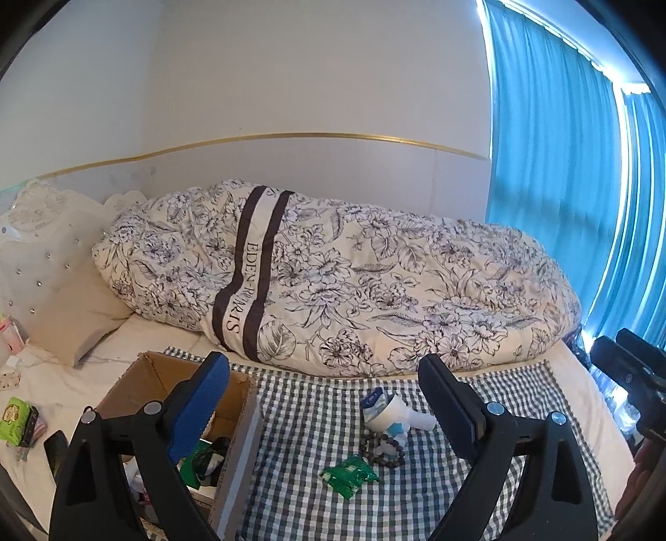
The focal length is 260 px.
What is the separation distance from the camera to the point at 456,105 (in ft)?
2.94

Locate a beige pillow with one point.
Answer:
(79, 316)

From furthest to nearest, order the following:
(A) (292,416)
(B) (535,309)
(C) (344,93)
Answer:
(C) (344,93) > (B) (535,309) > (A) (292,416)

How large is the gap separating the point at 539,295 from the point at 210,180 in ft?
4.92

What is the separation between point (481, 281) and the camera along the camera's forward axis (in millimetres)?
644

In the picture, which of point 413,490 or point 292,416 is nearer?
point 413,490

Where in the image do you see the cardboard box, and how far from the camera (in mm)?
(244, 420), 292 mm

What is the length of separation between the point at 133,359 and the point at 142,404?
0.27m

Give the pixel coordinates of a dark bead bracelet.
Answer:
(384, 447)

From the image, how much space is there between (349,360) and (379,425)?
16.7 cm

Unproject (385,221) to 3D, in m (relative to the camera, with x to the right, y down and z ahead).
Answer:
(0.201, -0.208, 0.796)

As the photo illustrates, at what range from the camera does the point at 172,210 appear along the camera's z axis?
75.5 cm

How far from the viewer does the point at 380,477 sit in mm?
326

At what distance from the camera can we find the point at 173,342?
24.09 inches

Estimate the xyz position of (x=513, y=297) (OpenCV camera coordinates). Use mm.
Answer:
(548, 34, 589)

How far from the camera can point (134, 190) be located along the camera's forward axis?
1139 mm

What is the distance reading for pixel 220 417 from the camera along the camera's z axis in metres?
0.41

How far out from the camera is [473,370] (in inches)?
20.29

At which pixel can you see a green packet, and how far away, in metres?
[348, 478], 0.312 metres

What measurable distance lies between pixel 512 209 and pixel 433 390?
1513 mm

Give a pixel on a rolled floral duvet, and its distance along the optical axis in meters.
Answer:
[354, 283], 0.714 meters

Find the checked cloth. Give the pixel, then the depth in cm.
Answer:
(520, 399), 41.2 cm

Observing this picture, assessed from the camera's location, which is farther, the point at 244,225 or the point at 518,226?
the point at 518,226
